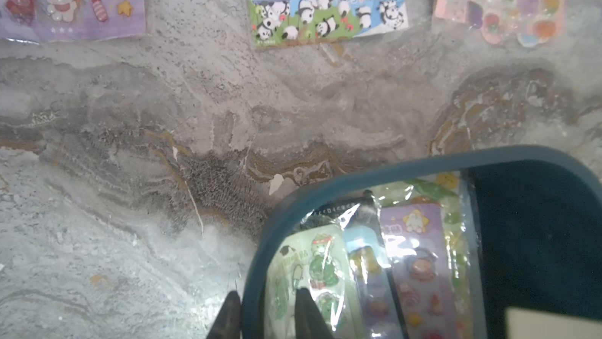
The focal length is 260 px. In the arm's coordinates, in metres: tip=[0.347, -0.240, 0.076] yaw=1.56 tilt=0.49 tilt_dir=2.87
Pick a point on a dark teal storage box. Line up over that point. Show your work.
Dark teal storage box: pixel (524, 254)
Going straight down, the gripper lands at: (256, 245)
Offset right in the picture ≈ 0.132 m
Offset up in the picture ≈ 0.003 m
Picture right, in the arm's axes = (cos(yaw), sin(yaw)) = (cos(1.56), sin(1.56)) = (0.011, 1.000)
Picture up, in the arm's axes = (-sin(yaw), cos(yaw)) = (-1.000, 0.011)
Move = offset right × picture right + offset up × picture up = 0.132 × (0.011, 1.000) + 0.003 × (-1.000, 0.011) = (-0.002, 0.132) m
Goal = tip + move = (0.347, -0.240) + (-0.002, 0.132) = (0.345, -0.108) m
Distance to move = √((-0.002)² + 0.132²) = 0.132 m
Lined up to begin with (within 0.02 m)? 0.132 ≥ 0.02, so no
